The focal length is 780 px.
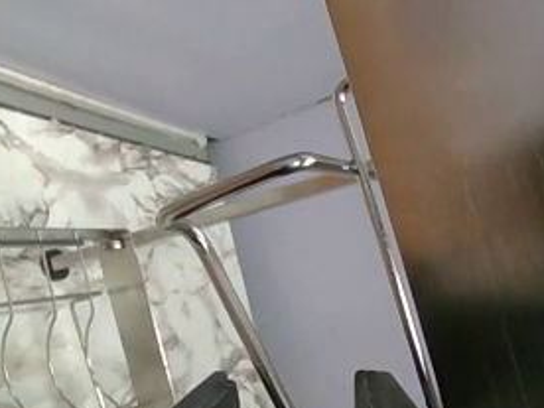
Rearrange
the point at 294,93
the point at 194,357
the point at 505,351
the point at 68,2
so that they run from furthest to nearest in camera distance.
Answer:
1. the point at 294,93
2. the point at 194,357
3. the point at 68,2
4. the point at 505,351

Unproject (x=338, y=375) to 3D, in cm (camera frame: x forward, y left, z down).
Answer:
(84.6, -7.4, 19.1)

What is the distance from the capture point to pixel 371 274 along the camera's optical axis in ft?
2.789

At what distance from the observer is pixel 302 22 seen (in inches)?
27.11

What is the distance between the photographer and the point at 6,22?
0.559 meters

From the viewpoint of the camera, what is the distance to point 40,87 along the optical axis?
2.107 ft

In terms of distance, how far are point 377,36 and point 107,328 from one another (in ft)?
1.689

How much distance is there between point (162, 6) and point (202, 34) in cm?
6.5

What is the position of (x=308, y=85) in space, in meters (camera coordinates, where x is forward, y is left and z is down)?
(0.844, -0.040, -0.124)

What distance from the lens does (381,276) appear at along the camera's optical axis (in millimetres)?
846

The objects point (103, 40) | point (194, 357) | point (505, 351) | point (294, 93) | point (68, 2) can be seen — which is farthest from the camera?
point (294, 93)

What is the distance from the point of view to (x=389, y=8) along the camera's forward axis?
14.0cm

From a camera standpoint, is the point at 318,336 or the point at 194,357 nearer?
the point at 194,357

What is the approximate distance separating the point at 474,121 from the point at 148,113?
675 millimetres

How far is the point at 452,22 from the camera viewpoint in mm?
138

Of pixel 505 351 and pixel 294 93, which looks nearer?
pixel 505 351

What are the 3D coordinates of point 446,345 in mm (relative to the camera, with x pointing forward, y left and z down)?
(134, -31, 25)

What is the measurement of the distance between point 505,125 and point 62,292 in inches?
19.34

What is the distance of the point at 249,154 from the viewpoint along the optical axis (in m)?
0.931

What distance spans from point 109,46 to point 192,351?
0.913 ft

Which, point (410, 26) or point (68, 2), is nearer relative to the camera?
point (410, 26)

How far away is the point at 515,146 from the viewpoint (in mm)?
135
